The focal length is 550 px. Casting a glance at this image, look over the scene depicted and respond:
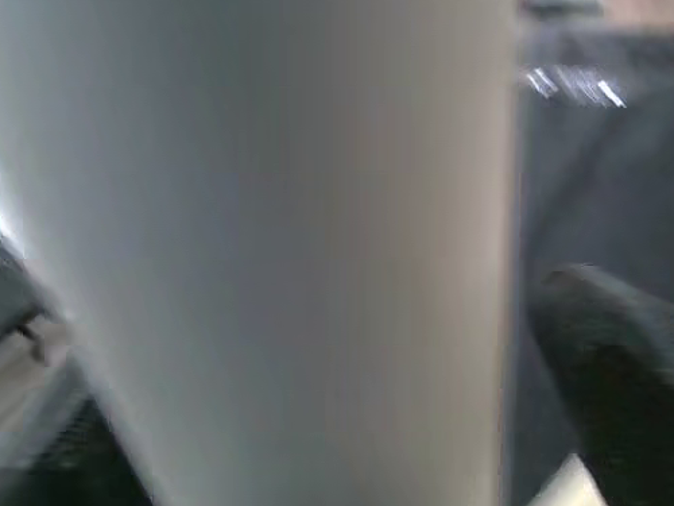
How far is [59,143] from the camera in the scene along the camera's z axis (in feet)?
0.134

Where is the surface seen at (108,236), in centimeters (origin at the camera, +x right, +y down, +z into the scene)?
(-1.9, -0.1, 4.6)

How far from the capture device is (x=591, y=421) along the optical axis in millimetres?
76

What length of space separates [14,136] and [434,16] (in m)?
0.034

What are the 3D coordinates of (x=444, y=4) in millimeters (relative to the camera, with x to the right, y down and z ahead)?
(8, -18, 39)

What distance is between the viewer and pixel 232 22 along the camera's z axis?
0.117 ft

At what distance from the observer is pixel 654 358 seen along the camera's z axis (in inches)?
2.56

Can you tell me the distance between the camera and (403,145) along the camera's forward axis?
0.141 feet

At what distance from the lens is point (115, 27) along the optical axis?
3.5cm

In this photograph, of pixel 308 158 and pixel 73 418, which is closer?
pixel 308 158

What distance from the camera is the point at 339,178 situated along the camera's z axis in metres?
0.043

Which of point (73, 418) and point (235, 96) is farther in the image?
point (73, 418)

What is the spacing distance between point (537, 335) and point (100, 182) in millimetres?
73

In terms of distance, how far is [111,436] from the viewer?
63 mm

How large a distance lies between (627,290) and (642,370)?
16mm

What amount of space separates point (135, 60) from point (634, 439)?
6.9 cm

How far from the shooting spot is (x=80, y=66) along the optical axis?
0.037m

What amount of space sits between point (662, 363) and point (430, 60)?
4.7 centimetres

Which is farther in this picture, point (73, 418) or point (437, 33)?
point (73, 418)

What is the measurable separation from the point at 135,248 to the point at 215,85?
0.016 metres

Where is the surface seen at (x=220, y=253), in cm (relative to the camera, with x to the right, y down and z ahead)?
(-1.0, 0.0, 4.6)
